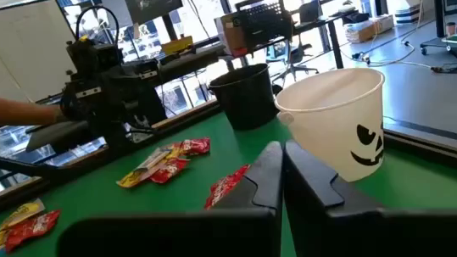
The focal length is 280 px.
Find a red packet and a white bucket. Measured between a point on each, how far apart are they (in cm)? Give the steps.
Red packet: pixel (216, 190), depth ≈ 41.3 cm
White bucket: pixel (324, 129), depth ≈ 32.8 cm
Offset in the image plane ≈ 17.2 cm
Depth offset = 41.3 - 32.8 = 8.5 cm
Straight-line distance = sqrt(offset in the image plane^2 + depth offset^2) = sqrt(17.2^2 + 8.5^2) = 19.2 cm
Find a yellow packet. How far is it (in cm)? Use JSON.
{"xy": [30, 209], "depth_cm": 53.9}
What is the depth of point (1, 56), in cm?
234.3
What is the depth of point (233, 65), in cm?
293.6
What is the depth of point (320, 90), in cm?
44.4
